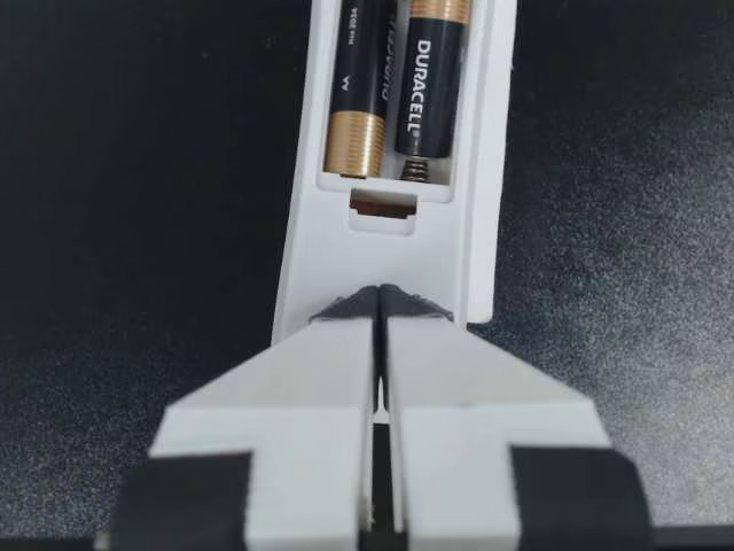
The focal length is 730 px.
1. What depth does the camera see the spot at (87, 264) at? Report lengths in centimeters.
About 18.8 cm from the camera.
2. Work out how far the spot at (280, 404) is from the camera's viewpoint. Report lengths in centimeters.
Its depth is about 6.8 cm.
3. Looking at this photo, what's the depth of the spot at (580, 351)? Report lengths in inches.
Around 7.3 in.
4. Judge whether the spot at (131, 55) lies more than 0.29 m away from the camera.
no
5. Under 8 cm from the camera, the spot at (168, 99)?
no
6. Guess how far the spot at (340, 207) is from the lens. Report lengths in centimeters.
Close to 15.5 cm.
